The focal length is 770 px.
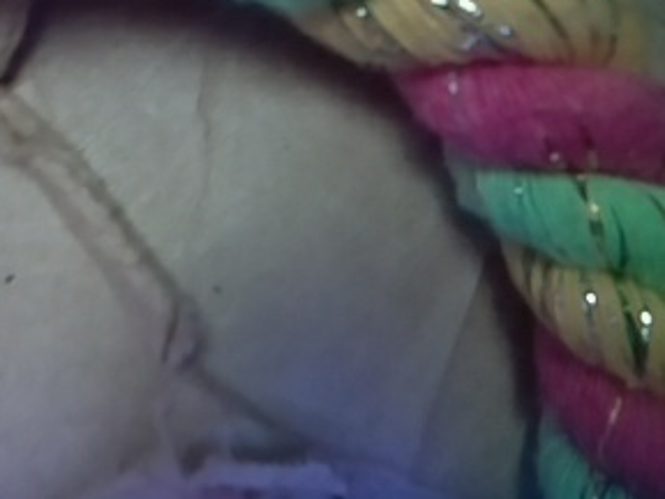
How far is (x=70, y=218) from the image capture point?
0.064 m

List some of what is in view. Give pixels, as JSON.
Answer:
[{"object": "multicolored rope", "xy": [578, 225]}]

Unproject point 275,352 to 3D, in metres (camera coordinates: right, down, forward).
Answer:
(-0.005, 0.009, 0.068)

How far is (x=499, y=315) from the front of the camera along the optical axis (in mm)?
74

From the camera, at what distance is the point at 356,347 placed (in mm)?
70

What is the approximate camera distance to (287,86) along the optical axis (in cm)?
7.0

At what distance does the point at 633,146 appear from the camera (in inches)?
2.59

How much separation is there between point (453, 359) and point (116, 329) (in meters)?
0.031

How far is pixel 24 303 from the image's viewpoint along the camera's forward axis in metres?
0.062

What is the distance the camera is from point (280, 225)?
0.069 meters

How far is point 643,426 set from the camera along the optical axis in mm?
67

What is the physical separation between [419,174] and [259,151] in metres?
0.015

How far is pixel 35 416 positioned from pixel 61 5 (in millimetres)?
36

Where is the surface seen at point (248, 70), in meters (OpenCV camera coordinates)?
(-0.007, -0.016, 0.070)
